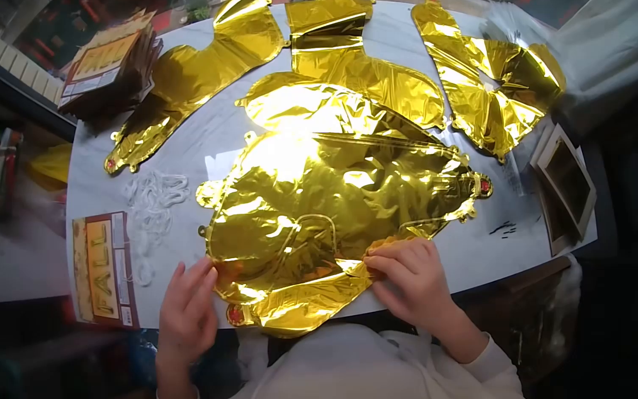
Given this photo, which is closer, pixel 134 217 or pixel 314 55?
pixel 134 217

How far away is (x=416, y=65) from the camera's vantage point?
0.413 m

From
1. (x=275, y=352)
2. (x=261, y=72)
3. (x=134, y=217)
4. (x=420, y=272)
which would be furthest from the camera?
(x=275, y=352)

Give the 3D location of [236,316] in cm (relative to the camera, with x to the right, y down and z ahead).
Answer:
(-11.5, 15.9, 32.4)

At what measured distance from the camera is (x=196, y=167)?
1.218 ft

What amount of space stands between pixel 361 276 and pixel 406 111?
264 millimetres

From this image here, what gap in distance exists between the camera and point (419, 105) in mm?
389

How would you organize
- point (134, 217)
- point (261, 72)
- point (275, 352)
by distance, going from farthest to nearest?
point (275, 352)
point (261, 72)
point (134, 217)

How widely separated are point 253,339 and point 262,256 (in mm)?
277

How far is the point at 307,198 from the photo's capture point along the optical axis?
0.364 meters

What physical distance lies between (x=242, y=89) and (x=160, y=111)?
0.522 ft

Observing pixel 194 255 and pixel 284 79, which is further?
pixel 284 79

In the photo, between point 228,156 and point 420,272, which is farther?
point 228,156

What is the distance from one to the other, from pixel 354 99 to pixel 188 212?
30.0 centimetres

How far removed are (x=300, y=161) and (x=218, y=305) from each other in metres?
0.238

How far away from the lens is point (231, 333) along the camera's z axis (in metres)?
0.648

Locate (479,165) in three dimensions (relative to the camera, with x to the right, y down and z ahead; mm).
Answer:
(264, -62, 373)

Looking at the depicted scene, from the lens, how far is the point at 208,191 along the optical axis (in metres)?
0.364

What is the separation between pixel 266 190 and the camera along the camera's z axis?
1.196ft

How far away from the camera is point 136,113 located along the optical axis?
1.276 feet

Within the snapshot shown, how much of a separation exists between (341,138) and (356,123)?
0.106 ft

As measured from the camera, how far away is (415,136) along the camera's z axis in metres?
0.377

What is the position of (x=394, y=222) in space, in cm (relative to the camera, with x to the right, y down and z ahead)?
(10.7, 3.2, 35.9)
